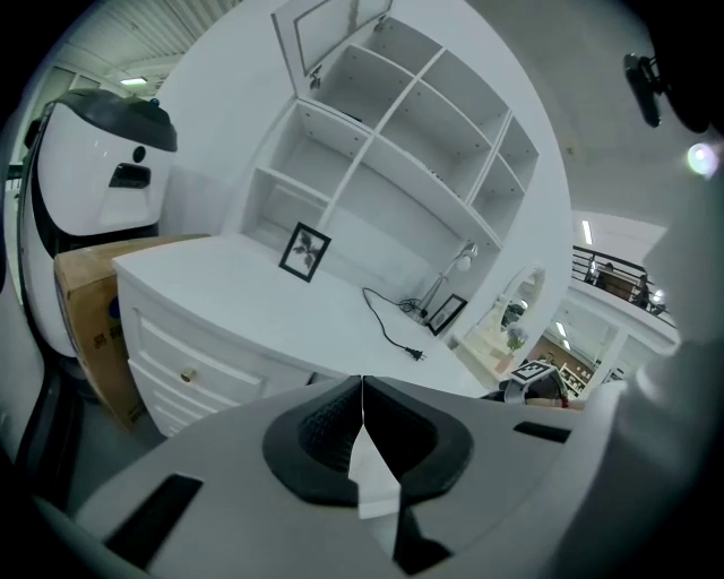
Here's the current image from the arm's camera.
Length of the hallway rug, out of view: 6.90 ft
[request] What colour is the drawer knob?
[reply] Gold.
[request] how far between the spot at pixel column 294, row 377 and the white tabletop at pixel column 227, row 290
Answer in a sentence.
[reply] Measured point to point, the spot at pixel column 294, row 377 and the white tabletop at pixel column 227, row 290 are 194 mm apart.
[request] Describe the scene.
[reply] A wide fisheye view shows a white desk with a shelved hutch above it, holding framed pictures, a lamp and a loose power cord. A large white and black machine and a cardboard box stand to the left, and a vanity with an oval mirror is to the right. Dark gripper fingers reach in from the bottom of the view.
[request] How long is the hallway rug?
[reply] The hallway rug is 6.90 ft long.
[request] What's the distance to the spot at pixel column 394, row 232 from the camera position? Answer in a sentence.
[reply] The spot at pixel column 394, row 232 lies at roughly 778 mm from the camera.
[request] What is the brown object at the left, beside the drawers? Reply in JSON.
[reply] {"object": "cardboard box"}
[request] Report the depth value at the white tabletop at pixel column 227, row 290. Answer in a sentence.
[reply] In this image, the depth of the white tabletop at pixel column 227, row 290 is roughly 263 mm.
